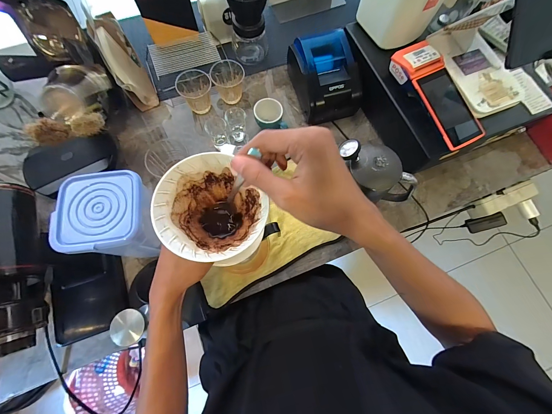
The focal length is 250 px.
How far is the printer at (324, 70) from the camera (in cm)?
57.4
